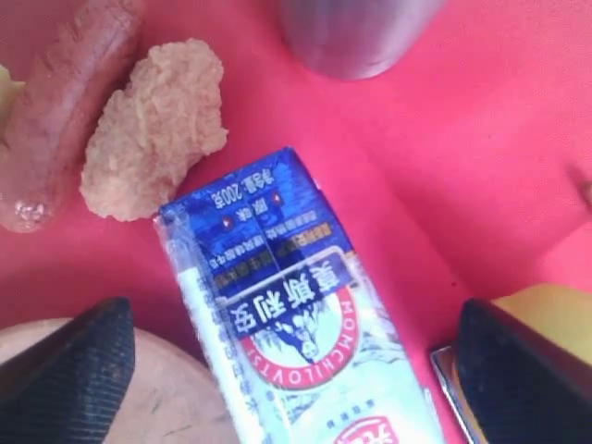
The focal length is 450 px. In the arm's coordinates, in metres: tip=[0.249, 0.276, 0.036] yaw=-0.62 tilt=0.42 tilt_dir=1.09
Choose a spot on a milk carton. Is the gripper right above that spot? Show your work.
Milk carton: pixel (278, 296)
Spot straight below the gripper: (300, 329)
Gap right in the picture ≈ -0.006 m
Gap up in the picture ≈ 0.009 m
Picture right, in the arm's axes = (cos(yaw), sin(yaw)) = (cos(-0.62), sin(-0.62)) = (0.814, -0.581)
Picture up, in the arm's axes = (-sin(yaw), cos(yaw)) = (0.581, 0.814)
Move = gap right × picture right + gap up × picture up = -0.006 × (0.814, -0.581) + 0.009 × (0.581, 0.814) = (0.000, 0.011) m
Target = tip + move = (0.249, 0.276) + (0.000, 0.011) = (0.249, 0.287) m
Length of the move = √(0.000² + 0.011²) = 0.011 m
Lined up (within 0.02 m)? 0.011 < 0.02, so yes
